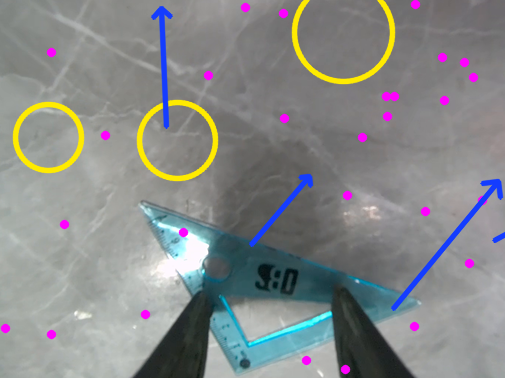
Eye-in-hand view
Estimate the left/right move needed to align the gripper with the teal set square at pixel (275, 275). 0.003 m to the right
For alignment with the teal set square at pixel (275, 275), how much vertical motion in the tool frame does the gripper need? 0.010 m up
